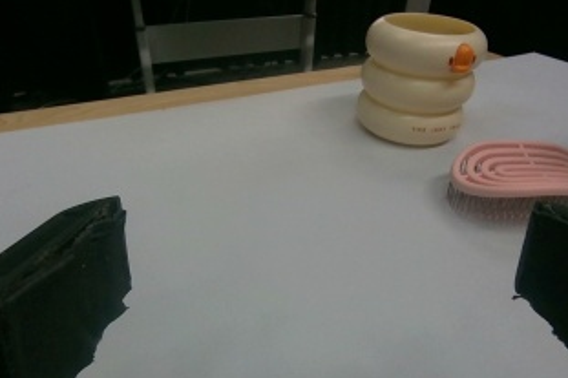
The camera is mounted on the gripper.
[INFO] width (the cup near [426, 48]) (cm): 9.6
